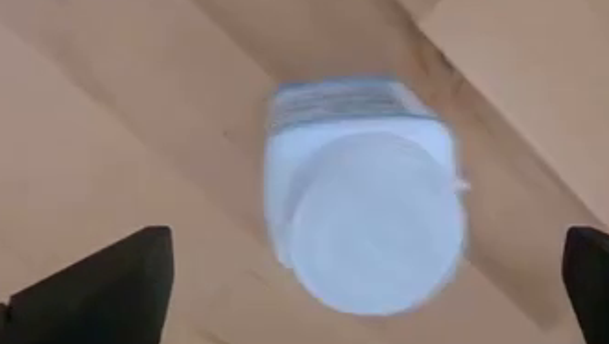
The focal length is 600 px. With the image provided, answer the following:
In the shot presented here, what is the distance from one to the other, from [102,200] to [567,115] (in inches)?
6.44

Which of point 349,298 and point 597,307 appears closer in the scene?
point 597,307

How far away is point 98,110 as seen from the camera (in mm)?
198

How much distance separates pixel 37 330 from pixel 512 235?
18.5cm

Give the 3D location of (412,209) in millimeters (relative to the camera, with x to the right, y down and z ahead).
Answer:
(23, 8, 126)

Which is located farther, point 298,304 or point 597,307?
point 298,304

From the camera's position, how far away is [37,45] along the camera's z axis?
0.623 ft

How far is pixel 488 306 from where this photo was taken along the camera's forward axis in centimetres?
23.0

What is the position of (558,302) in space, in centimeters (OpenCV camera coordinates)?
(9.8, 5.0, 23.1)

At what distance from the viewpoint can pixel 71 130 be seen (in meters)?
0.20

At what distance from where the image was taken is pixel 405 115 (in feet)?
0.48

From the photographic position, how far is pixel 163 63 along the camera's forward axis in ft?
0.64

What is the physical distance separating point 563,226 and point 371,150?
12.2cm

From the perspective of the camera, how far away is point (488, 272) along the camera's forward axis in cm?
22.5

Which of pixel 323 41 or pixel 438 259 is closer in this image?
pixel 438 259

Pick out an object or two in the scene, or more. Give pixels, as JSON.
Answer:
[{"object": "blue-printed label", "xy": [342, 102]}]

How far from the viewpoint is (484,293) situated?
228 mm

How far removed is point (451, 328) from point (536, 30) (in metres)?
0.12
